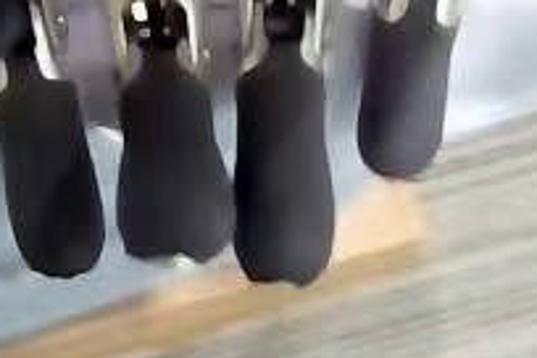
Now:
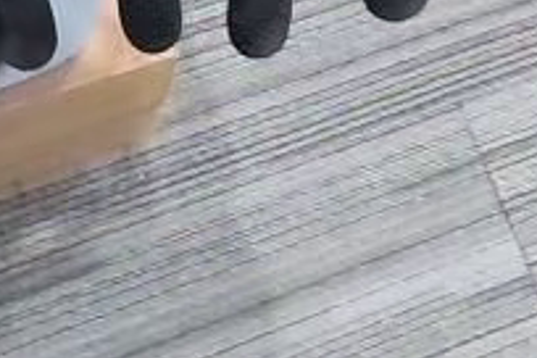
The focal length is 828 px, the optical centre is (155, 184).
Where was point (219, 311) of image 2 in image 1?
out of view
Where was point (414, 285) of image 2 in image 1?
out of view
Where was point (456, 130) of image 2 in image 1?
out of view
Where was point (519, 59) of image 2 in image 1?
out of view
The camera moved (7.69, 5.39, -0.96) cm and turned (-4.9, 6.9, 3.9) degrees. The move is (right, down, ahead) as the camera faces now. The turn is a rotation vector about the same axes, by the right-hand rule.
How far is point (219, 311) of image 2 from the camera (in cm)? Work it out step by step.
Match in image 1: out of view, so can't triangulate
Estimated depth ~ 64.5 cm
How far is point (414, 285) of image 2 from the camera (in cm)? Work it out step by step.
Match in image 1: out of view, so can't triangulate
Estimated depth ~ 66.7 cm
